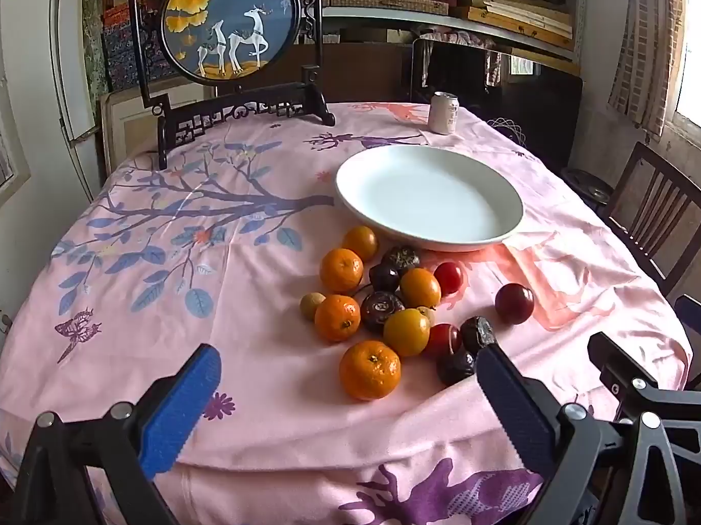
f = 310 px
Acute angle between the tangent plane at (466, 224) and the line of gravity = 89 degrees
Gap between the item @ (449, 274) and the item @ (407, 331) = 6.4 cm
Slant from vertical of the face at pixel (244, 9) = 3 degrees
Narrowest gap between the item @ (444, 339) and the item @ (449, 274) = 5.2 cm
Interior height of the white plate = 2.9 cm
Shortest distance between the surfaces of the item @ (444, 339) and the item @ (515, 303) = 5.8 cm
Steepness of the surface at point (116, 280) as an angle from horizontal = 0 degrees
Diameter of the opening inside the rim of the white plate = 24.7 cm
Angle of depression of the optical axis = 43 degrees
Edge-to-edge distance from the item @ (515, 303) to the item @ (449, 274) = 3.6 cm
